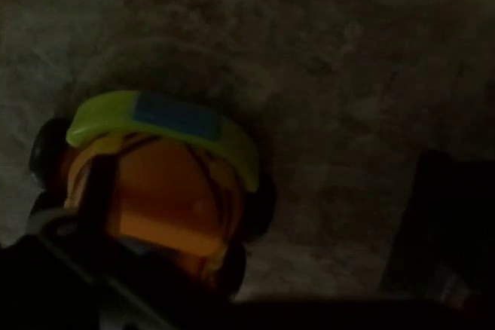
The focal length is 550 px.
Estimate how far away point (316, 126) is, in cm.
21.8
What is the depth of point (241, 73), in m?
0.21
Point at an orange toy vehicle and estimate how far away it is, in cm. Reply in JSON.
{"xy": [194, 194], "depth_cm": 18.1}
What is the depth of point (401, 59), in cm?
19.7
